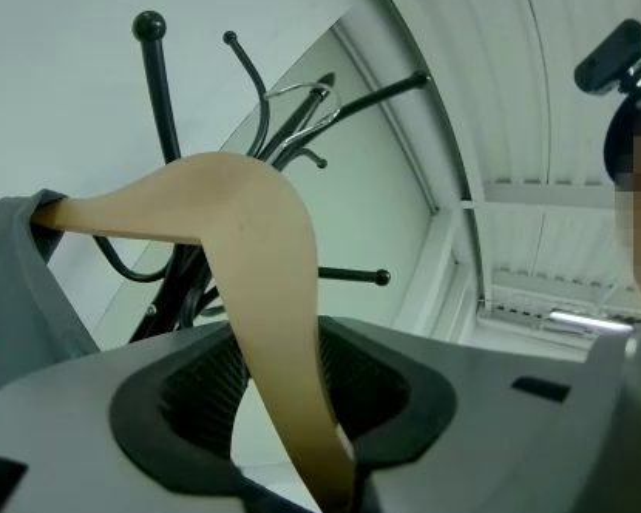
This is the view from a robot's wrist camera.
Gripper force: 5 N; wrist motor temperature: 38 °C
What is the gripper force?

The gripper force reads 5 N.

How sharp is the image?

The image is a little soft, but the main objects are clear.

Seen from the camera, which is farther off, the surface at 474,294 or the coat rack seen at 161,105? Return JSON.

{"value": "surface at 474,294"}

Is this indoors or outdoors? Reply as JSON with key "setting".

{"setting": "indoors"}

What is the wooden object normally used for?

Hanging up clothes

